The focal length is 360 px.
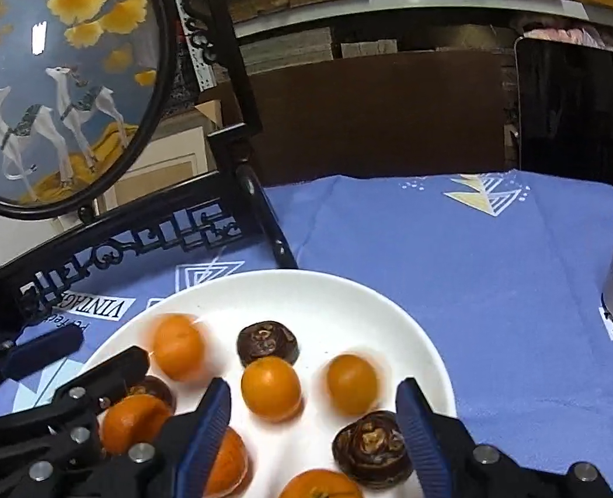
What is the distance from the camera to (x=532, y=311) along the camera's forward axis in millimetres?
230

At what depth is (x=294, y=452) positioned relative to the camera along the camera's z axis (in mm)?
178

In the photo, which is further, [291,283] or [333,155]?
[333,155]

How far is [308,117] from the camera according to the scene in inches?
39.11

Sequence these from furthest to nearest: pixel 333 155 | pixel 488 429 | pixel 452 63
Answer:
pixel 333 155 > pixel 452 63 > pixel 488 429

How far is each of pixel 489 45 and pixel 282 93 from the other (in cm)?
60.9

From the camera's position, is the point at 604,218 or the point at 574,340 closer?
the point at 574,340

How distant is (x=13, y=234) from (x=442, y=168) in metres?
1.455

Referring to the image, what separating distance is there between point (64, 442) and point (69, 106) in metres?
0.320

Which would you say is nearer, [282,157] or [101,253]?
[101,253]

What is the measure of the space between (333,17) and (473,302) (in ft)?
3.050

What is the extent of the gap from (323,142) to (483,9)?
0.634 metres

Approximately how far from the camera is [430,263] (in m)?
0.305

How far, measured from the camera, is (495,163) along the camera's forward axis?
871 millimetres

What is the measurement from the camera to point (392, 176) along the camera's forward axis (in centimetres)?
98.8

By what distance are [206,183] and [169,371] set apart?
8.00 inches

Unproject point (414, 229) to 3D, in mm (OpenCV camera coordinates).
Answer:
(110, -22, 354)

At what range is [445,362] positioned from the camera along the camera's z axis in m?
0.214

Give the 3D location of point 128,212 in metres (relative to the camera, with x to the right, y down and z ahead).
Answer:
(-0.184, -0.042, 0.340)

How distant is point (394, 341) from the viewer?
0.687 ft

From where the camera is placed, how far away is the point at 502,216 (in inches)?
13.29

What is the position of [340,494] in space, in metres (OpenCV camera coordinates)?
(0.014, 0.100, 0.121)

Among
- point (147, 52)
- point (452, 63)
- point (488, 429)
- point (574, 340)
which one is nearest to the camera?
point (488, 429)
